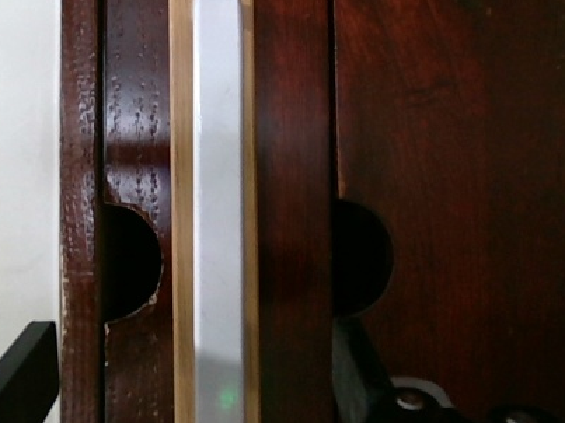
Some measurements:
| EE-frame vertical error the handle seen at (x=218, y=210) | 1.2 inches up. |
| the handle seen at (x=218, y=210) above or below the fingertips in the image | Above. |
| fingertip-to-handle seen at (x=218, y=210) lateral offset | 0.3 inches to the right. |
